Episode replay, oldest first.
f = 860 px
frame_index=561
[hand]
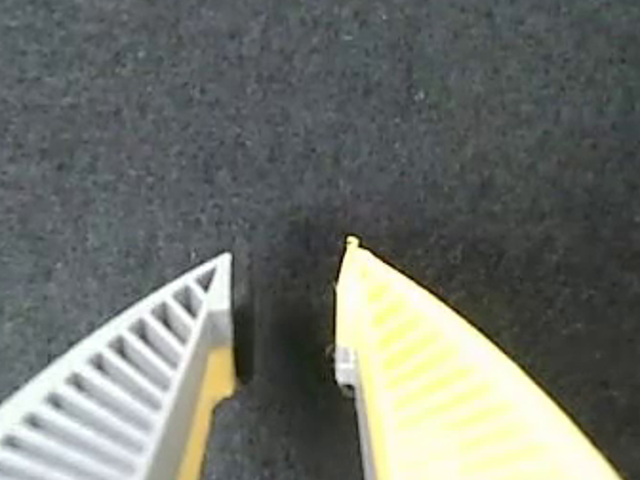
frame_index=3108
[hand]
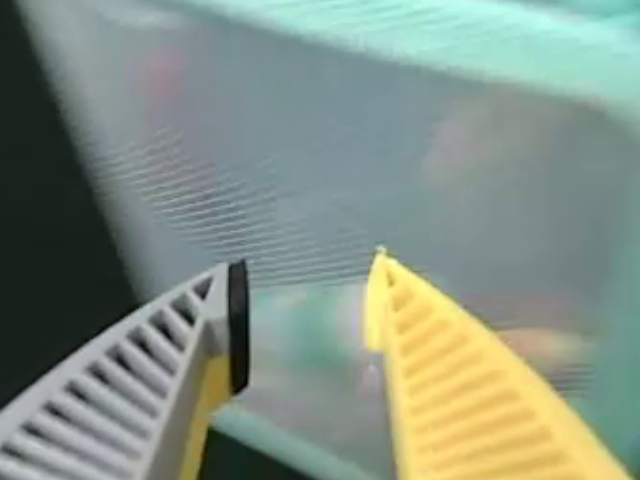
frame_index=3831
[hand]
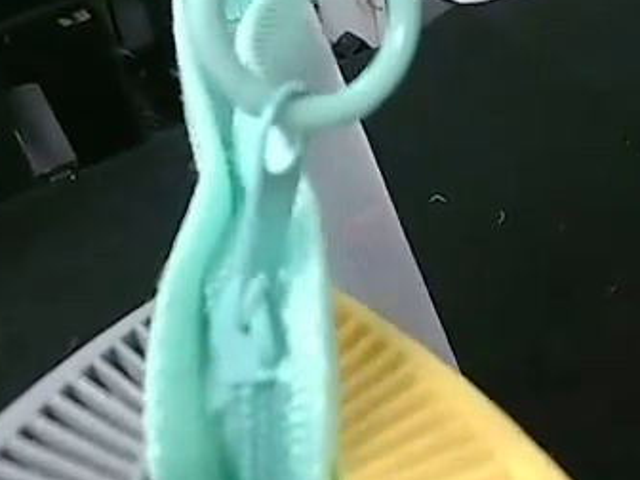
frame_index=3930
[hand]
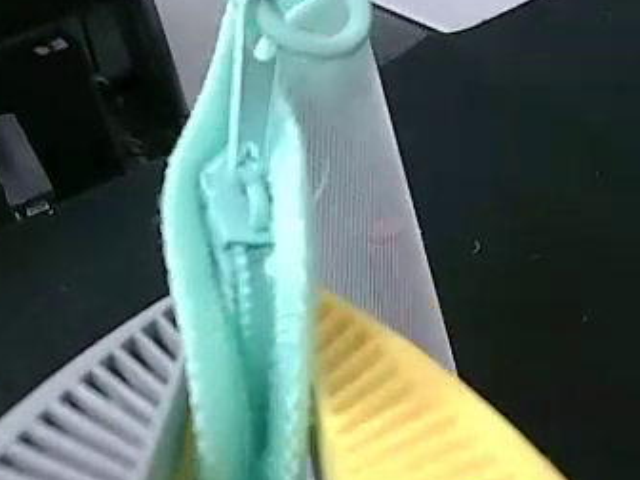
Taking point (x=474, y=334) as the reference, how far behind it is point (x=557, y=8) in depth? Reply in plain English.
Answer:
Point (x=557, y=8) is farther by 23.9 centimeters.
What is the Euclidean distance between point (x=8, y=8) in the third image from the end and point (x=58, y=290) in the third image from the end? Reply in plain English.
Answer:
Close to 17.7 centimeters.
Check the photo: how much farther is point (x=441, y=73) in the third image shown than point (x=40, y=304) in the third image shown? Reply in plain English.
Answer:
Point (x=441, y=73) in the third image shown is farther by 8.3 centimeters.
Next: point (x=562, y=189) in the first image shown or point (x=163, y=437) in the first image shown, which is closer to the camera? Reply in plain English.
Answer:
The nearer one is point (x=163, y=437) in the first image shown.
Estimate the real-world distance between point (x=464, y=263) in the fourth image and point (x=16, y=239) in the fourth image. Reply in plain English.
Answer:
It's about 27.5 centimeters.
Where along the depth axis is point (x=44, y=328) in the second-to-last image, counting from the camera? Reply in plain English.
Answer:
I'd say 40.5 centimeters.
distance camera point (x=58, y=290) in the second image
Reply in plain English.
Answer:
About 32.4 centimeters from the camera.
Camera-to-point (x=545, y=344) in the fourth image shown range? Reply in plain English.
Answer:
38.5 centimeters from the camera.
